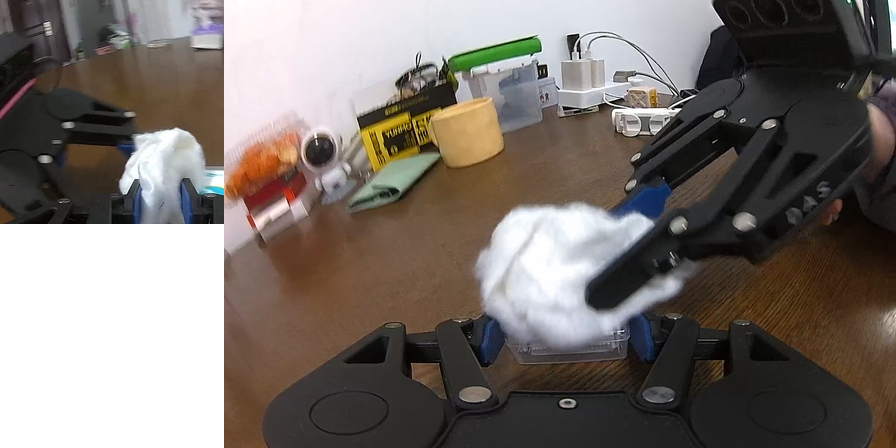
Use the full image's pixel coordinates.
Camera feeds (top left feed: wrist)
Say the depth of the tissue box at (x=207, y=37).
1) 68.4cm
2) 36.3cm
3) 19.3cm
1
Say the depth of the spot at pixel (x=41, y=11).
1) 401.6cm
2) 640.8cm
1
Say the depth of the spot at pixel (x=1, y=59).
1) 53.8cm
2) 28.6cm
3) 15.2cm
3
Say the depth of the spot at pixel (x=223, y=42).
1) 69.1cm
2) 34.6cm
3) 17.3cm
1
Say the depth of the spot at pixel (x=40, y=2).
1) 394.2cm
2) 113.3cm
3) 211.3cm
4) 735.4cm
1
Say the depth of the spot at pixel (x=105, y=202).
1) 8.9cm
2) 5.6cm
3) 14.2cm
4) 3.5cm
1
